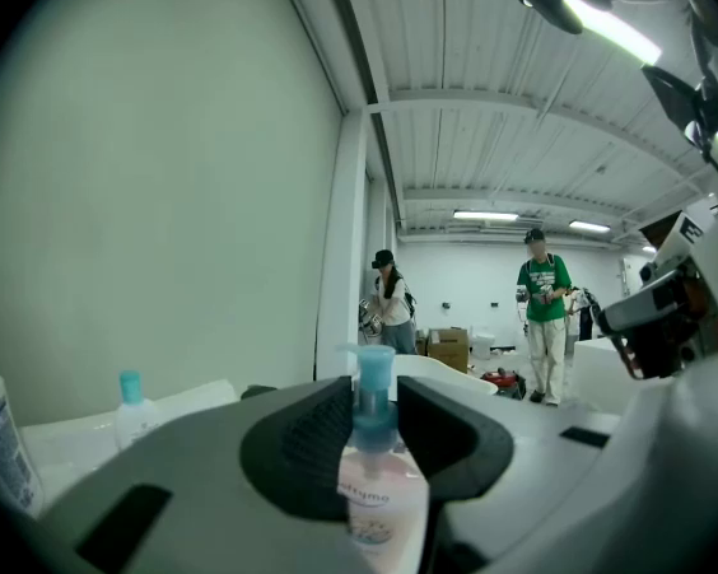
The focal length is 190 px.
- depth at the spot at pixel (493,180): 213.6 cm
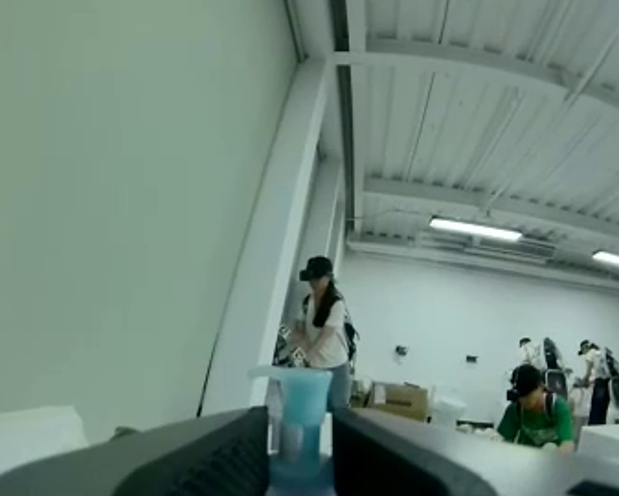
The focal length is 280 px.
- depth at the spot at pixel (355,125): 210.0 cm
